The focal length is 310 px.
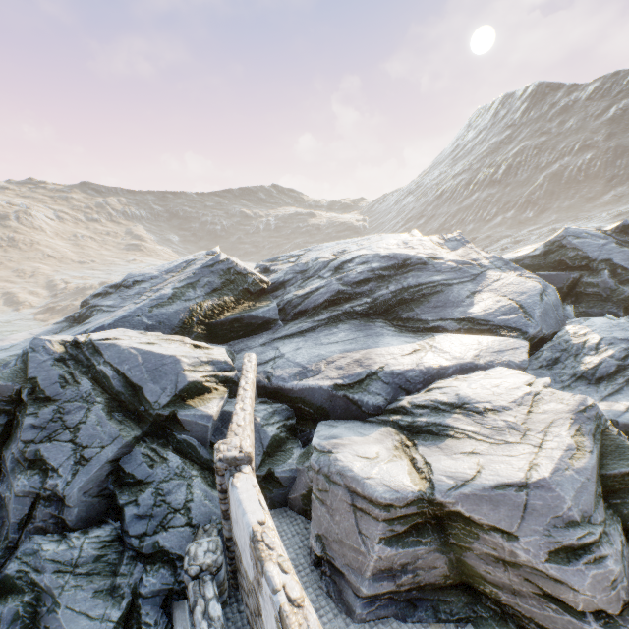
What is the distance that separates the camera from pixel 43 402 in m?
8.16

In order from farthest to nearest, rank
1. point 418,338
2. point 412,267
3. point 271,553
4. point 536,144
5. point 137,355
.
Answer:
point 536,144 > point 412,267 > point 418,338 > point 137,355 > point 271,553

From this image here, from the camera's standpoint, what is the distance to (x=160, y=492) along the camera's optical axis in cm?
746

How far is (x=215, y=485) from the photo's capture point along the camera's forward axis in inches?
322

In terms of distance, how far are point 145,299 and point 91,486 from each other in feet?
27.7

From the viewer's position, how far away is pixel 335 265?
55.9ft

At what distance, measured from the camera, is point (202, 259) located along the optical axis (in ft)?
55.5

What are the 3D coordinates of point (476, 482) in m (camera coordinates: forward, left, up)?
(5.93, -3.05, -3.16)

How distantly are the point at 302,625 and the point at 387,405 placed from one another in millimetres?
6499

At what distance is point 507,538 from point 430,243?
16.0 metres

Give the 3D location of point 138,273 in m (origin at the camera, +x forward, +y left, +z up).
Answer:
(17.22, 9.66, 2.23)

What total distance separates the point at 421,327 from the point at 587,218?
2447 inches

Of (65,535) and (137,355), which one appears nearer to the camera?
(65,535)

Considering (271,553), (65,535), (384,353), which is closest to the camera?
(271,553)

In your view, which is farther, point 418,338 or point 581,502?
point 418,338

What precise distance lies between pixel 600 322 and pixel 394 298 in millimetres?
8513

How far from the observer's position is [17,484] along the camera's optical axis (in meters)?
6.97

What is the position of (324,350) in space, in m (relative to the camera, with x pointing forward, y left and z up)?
(12.14, -0.40, -1.38)

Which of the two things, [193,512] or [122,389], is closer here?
[193,512]

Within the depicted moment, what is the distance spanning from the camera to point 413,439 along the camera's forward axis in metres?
8.02

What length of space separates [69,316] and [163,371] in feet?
46.9

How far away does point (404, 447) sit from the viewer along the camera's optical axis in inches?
310

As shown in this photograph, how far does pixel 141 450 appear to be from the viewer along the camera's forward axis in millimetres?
7922
